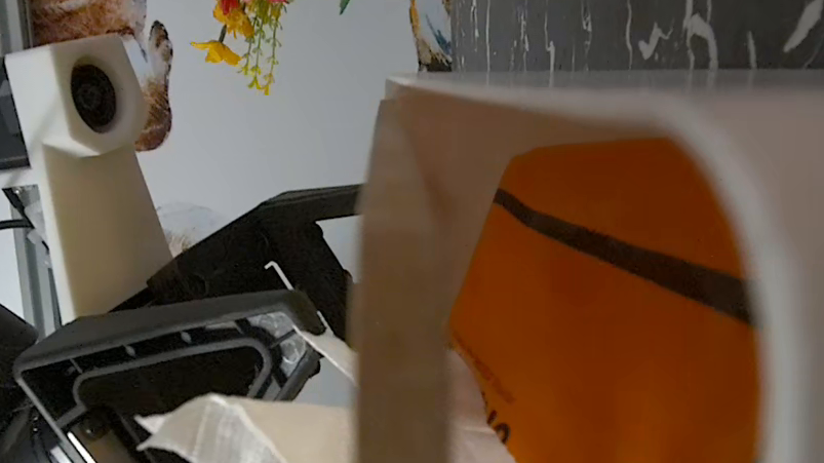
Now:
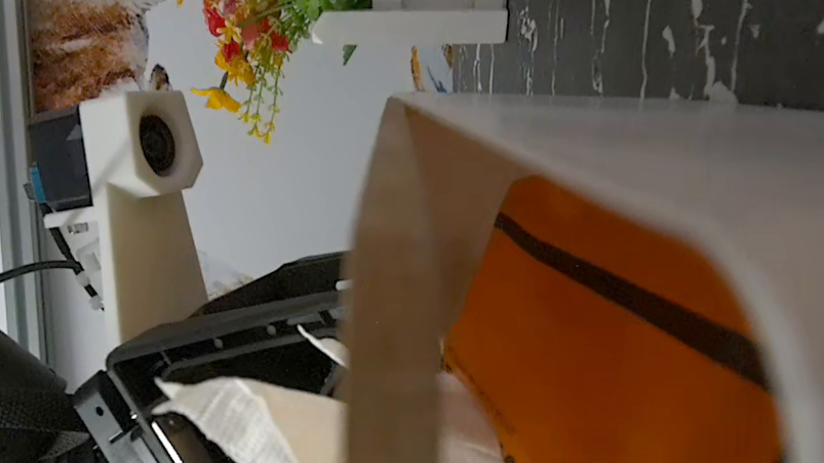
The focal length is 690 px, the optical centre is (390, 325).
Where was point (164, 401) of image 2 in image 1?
moved
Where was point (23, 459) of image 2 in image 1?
moved
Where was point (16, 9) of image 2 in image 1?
out of view
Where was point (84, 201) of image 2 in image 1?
moved
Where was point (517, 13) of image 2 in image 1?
out of view
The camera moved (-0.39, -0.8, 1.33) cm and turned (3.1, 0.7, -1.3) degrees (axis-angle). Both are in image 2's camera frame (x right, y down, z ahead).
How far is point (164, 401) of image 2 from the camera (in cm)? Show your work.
Same point in image 1: it moved, so can't triangulate
Estimated depth ≈ 21.6 cm
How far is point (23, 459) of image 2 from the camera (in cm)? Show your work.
Same point in image 1: it moved, so can't triangulate
Estimated depth ≈ 28.2 cm
